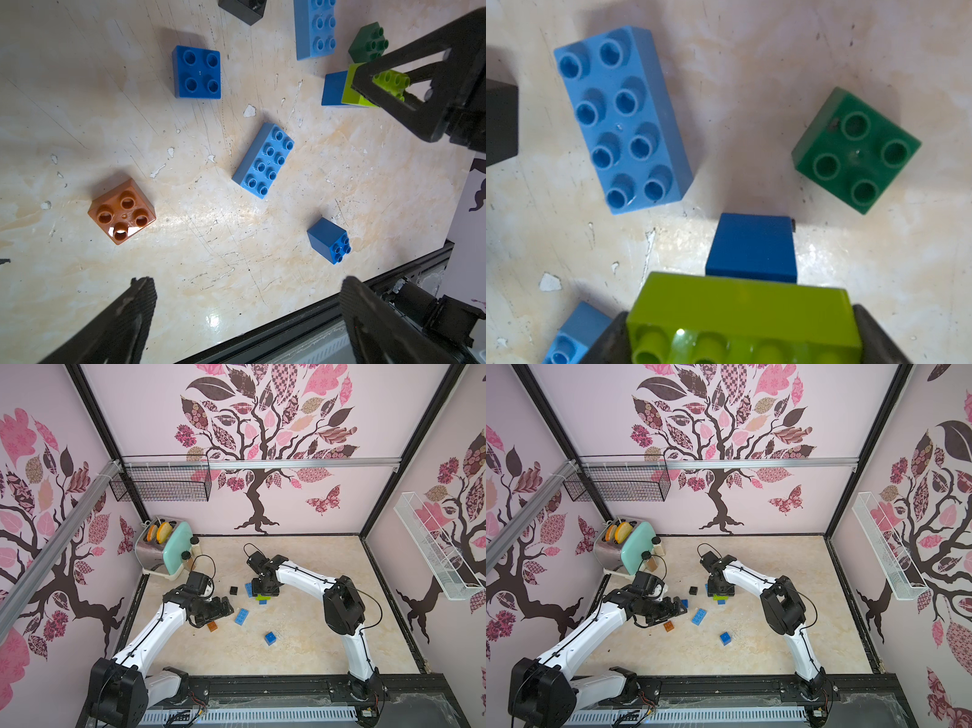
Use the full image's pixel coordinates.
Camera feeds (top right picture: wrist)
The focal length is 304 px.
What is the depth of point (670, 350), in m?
0.085
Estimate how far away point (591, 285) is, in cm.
16.1
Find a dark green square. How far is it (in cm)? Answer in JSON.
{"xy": [854, 151], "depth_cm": 10.8}
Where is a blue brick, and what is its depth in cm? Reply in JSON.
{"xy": [751, 249], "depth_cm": 11.8}
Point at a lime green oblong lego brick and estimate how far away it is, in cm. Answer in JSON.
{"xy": [744, 352], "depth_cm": 8.2}
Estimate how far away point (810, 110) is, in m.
0.126
